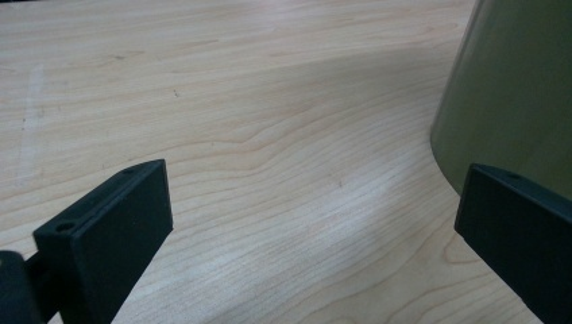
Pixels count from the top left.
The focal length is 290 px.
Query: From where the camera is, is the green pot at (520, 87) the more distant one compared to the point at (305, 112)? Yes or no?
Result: no
